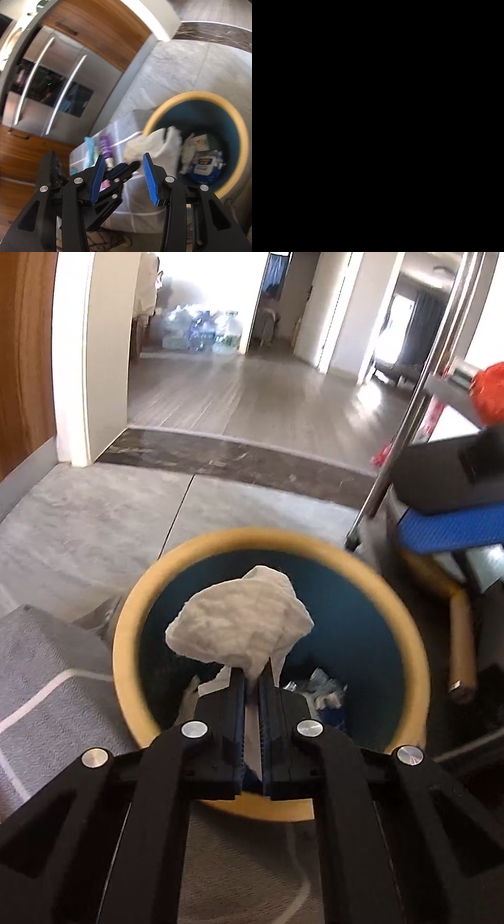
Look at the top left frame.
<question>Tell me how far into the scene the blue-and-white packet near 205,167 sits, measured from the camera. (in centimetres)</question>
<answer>28.4 centimetres</answer>
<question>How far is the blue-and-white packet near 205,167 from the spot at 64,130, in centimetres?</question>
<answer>74.1 centimetres</answer>
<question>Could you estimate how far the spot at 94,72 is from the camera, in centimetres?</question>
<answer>62.5 centimetres</answer>
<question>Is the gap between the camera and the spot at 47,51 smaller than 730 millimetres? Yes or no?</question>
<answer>Yes</answer>
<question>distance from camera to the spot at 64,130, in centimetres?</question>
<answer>67.1 centimetres</answer>
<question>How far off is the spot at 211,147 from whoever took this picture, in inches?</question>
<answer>13.9 inches</answer>
